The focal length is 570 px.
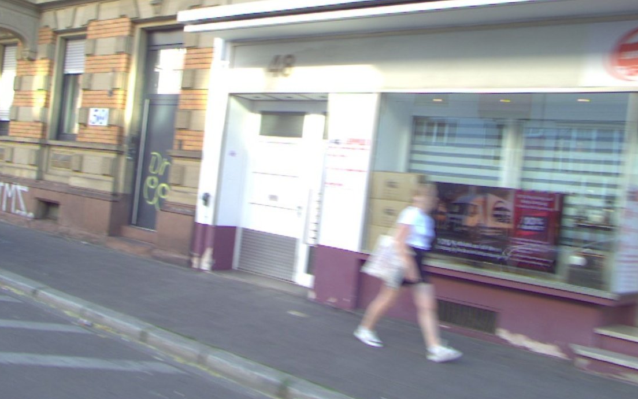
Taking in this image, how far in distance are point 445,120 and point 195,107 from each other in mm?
3747

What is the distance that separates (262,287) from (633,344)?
427 centimetres

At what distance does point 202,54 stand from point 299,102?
1.78m

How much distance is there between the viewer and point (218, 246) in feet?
27.4

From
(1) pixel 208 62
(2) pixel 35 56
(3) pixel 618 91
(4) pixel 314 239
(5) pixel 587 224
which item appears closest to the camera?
(3) pixel 618 91

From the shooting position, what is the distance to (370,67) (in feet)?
23.0

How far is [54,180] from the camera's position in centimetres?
1083

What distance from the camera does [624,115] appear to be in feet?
20.5

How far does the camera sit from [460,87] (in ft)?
20.9

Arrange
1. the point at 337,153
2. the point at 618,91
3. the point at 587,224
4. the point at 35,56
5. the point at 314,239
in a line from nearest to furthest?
the point at 618,91 → the point at 587,224 → the point at 337,153 → the point at 314,239 → the point at 35,56

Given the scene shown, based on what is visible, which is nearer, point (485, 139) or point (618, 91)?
point (618, 91)

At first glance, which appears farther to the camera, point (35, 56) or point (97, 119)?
point (35, 56)

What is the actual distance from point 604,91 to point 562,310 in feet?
6.88

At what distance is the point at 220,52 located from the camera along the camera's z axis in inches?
331

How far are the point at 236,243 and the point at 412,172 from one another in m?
2.83

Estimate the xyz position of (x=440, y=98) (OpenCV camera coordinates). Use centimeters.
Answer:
(141, -115, 682)

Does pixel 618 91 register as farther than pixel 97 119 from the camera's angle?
No

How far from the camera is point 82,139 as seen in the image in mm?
10211

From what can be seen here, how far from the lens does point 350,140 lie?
7119mm

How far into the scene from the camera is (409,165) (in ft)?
25.0

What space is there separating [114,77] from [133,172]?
1629 mm

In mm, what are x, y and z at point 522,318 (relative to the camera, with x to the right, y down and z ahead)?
(2098, 1193, 6083)

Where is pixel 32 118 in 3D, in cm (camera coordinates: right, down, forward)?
(-581, -157, 1117)
